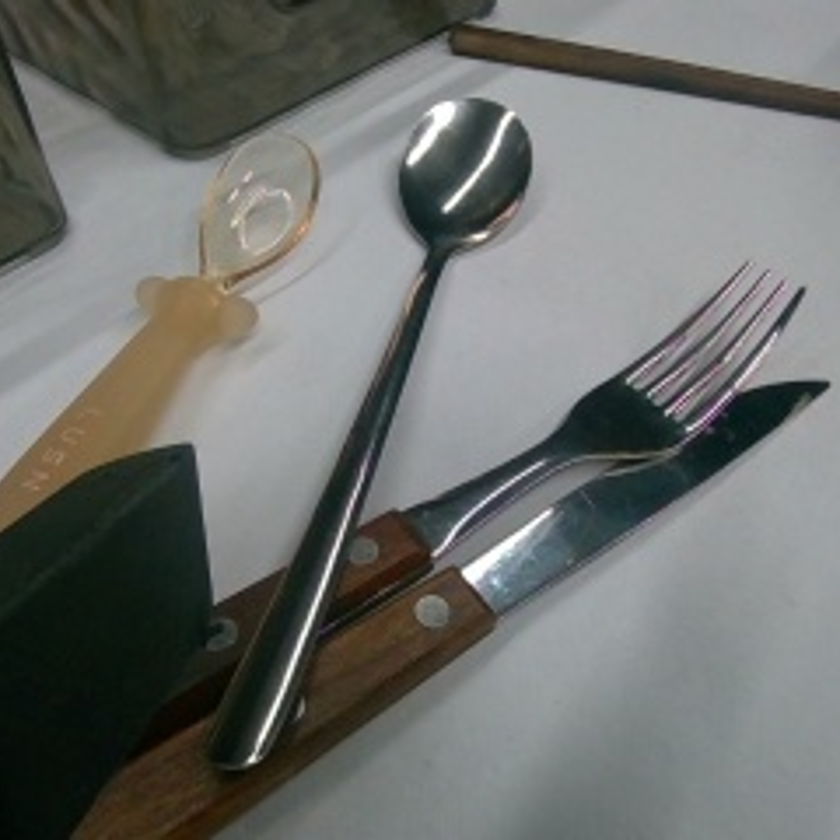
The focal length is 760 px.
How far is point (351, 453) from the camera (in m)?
0.149
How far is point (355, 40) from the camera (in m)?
0.235
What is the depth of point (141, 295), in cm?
16.6
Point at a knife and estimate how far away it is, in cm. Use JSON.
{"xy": [169, 796], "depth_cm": 10.3}
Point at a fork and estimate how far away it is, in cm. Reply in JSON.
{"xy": [631, 421], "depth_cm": 16.8}
